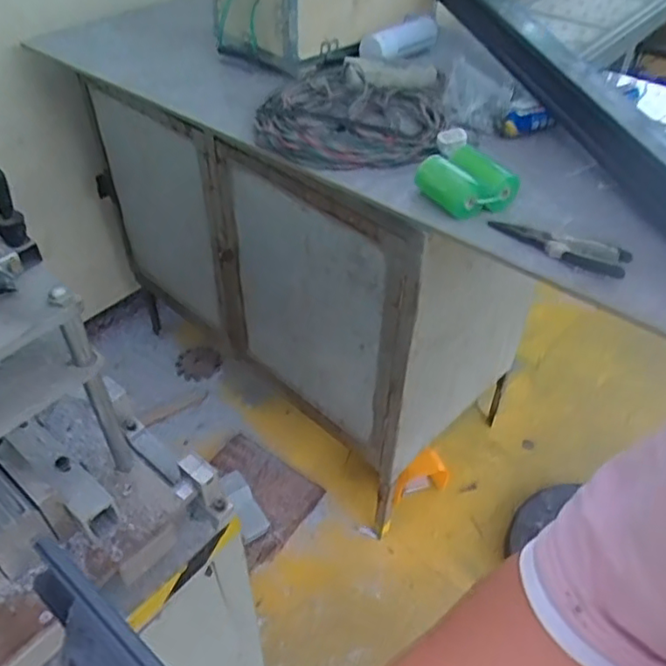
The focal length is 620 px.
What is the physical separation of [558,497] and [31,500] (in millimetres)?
1387

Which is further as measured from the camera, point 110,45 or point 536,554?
point 110,45

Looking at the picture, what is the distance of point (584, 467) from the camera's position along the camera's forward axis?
1897 millimetres

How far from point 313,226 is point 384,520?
873 mm

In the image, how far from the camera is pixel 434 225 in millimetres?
896

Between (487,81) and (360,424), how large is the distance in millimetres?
729

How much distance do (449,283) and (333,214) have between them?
0.803 ft

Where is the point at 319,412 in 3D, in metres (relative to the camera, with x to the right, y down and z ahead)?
(-0.032, 0.190, 1.472)

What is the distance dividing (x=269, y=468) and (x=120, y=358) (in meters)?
0.595

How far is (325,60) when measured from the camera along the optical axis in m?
1.244

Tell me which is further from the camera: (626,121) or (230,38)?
(230,38)

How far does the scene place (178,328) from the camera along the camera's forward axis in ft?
6.609

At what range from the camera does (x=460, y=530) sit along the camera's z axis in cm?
163.4

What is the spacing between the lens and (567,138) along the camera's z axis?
106.3cm

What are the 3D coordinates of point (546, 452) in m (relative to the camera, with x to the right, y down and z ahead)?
(0.647, 0.361, 1.877)

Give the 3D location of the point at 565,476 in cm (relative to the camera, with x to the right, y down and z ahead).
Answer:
(70.4, 43.6, 188.1)

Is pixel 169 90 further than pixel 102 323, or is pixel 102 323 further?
pixel 102 323

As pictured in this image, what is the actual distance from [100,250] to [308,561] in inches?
41.26

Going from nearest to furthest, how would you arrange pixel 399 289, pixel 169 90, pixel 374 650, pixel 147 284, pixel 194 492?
pixel 194 492 → pixel 399 289 → pixel 169 90 → pixel 374 650 → pixel 147 284

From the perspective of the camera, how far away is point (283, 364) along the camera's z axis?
57.89 inches

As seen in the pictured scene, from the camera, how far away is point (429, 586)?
1528 mm

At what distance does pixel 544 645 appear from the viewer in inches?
14.78

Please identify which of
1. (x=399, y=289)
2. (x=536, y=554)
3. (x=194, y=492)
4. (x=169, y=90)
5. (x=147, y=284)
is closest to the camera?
(x=536, y=554)
